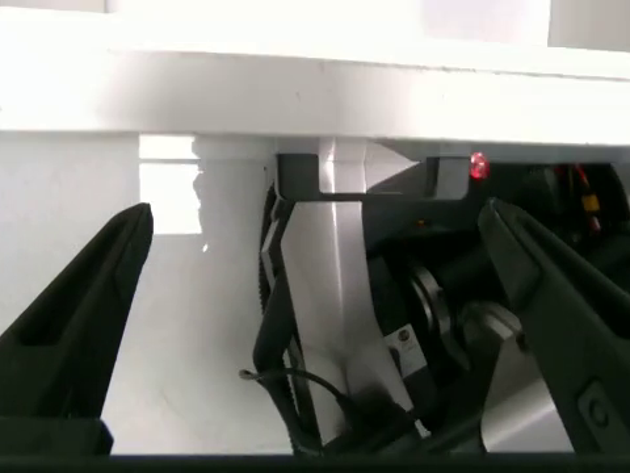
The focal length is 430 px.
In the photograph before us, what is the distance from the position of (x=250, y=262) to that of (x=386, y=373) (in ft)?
0.901

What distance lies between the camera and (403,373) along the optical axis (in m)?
0.530

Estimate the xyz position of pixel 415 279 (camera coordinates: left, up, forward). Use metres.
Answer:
(-0.126, -0.055, 0.548)

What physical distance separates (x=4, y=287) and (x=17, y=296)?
21 millimetres

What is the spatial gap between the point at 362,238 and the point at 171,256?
31.8 centimetres

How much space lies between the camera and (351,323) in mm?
460

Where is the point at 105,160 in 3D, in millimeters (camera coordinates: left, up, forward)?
(285, 102, 560)

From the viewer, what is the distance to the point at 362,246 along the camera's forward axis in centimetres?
44.3

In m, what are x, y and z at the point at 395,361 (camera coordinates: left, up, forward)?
(-0.098, -0.154, 0.524)

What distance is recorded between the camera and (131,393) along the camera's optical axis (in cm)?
68.5

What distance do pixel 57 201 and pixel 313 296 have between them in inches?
14.95

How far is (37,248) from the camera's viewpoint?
22.15 inches

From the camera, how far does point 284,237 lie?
443mm

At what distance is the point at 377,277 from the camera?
51.2 cm

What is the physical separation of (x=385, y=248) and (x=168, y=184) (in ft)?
1.022

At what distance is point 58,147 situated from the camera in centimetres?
54.1

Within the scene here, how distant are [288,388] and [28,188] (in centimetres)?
43.0

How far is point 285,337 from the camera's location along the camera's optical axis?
48.2 cm
